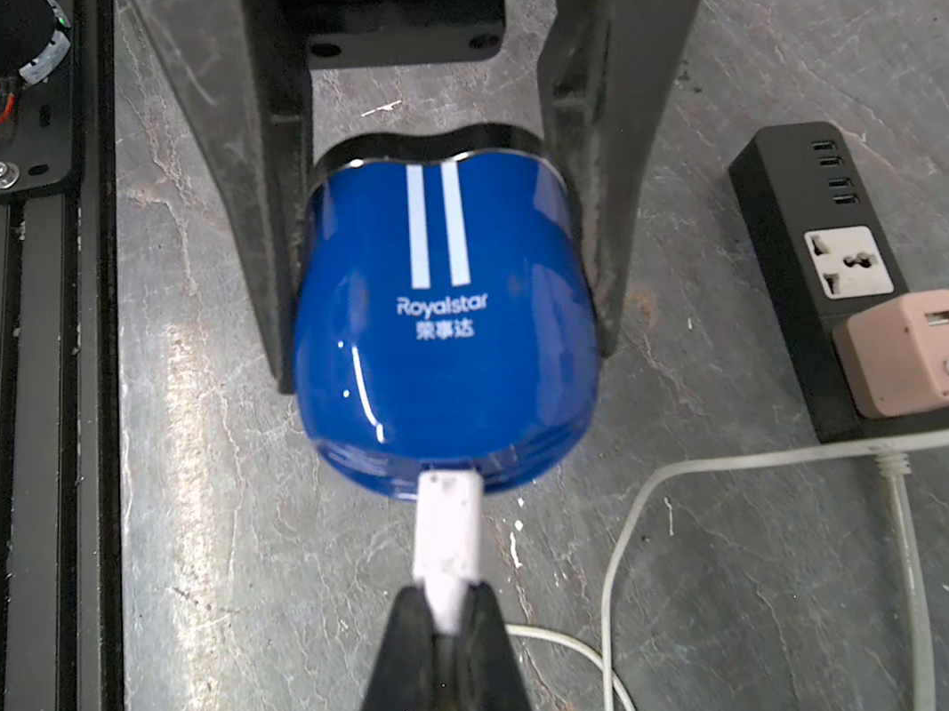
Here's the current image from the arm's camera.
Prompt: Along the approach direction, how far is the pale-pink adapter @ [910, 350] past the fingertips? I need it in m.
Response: 0.136

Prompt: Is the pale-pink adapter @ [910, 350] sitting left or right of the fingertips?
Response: right

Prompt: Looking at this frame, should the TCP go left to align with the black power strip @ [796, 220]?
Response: no

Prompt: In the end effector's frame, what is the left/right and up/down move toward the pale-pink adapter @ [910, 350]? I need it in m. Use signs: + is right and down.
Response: (0.182, 0.042)

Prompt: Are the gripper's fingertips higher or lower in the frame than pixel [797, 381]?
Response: lower

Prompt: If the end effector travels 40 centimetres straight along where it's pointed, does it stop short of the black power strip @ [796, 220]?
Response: no

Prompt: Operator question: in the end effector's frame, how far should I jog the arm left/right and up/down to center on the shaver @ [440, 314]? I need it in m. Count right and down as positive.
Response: (-0.001, -0.039)

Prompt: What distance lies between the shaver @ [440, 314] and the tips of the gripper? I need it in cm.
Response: 4.5

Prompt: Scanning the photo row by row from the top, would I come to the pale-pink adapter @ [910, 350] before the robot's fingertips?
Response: yes

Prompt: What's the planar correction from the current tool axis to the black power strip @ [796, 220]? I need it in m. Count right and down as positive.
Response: (0.177, 0.024)

